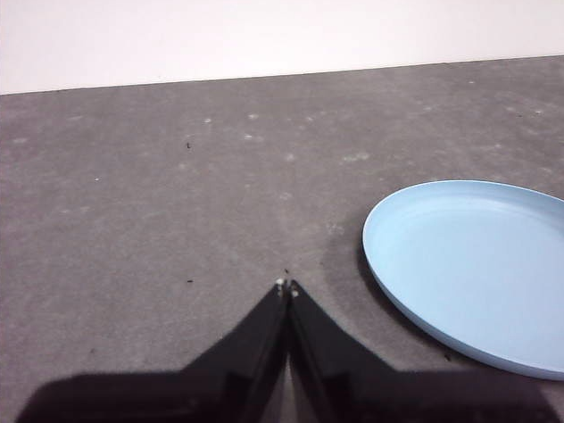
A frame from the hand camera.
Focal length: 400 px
**Question:** Along the viewing direction, how far away is the plate located at (x=472, y=269)?
a. 646 mm
b. 142 mm
c. 66 mm
d. 303 mm
**Answer:** d

**Question:** From the camera, how far is the point at (x=106, y=120)?
a. 570 mm
b. 1054 mm
**Answer:** a

**Question:** Camera-to-point at (x=538, y=20) range?
a. 804 mm
b. 1477 mm
**Answer:** a

**Question:** Is the point at (x=83, y=192) farther from the camera than the point at (x=398, y=74), or is it the other way around?
a. the point at (x=398, y=74)
b. the point at (x=83, y=192)
**Answer:** a

**Question:** what is distance of the point at (x=95, y=162) to the camera
a. 50 mm
b. 462 mm
c. 219 mm
d. 104 mm
**Answer:** b

**Question:** Find the real distance, not the image one, between the point at (x=95, y=162) and the point at (x=83, y=192).
a. 94 mm
b. 65 mm
**Answer:** b

**Question:** how far away is the point at (x=510, y=294) from the camera in this shot
a. 181 mm
b. 281 mm
**Answer:** b

**Question:** Please estimate how far the point at (x=538, y=20) lies from the plate located at (x=472, y=269).
a. 1624 mm
b. 2381 mm
c. 755 mm
d. 1107 mm
**Answer:** c

